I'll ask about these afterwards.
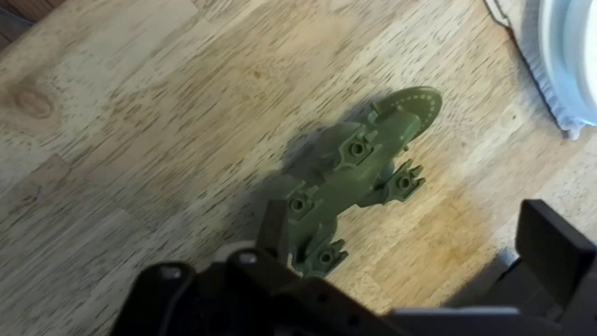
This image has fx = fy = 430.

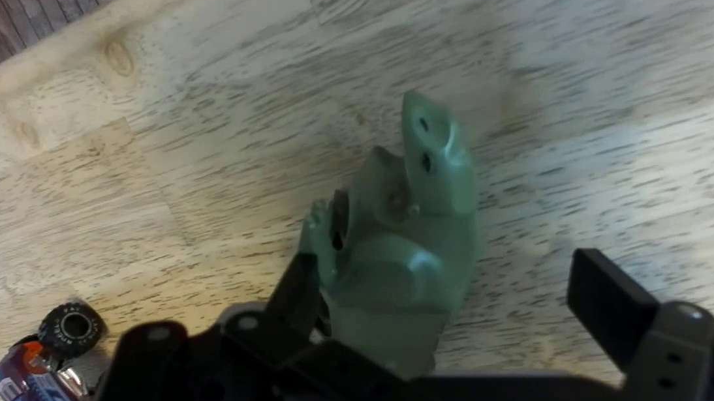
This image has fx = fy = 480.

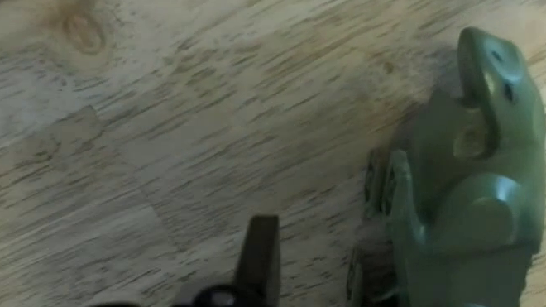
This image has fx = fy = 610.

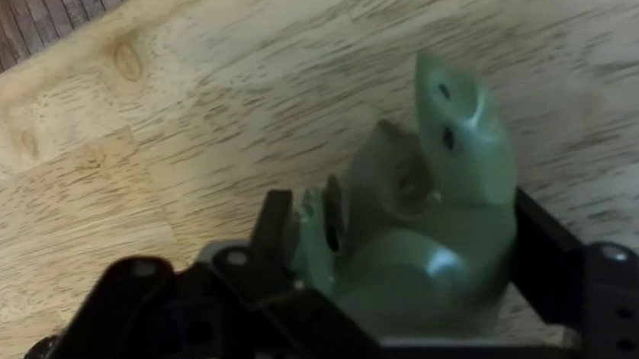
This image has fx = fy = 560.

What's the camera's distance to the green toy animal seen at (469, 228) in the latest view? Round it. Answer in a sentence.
It's 14 cm away.
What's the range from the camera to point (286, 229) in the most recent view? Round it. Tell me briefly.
14 cm.
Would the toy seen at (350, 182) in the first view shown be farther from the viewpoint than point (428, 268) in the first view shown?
No.
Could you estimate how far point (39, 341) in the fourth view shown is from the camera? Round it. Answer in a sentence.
It's about 25 cm away.
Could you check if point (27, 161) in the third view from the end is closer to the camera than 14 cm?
No.
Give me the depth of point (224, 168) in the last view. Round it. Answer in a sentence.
It's roughly 21 cm from the lens.
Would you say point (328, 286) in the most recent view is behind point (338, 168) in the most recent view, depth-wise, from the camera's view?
No.
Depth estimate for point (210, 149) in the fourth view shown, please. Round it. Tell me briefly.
21 cm.
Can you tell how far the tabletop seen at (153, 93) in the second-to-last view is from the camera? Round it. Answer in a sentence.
The camera is 22 cm from the tabletop seen at (153, 93) in the second-to-last view.
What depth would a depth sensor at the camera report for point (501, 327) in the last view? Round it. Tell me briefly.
Approximately 18 cm.
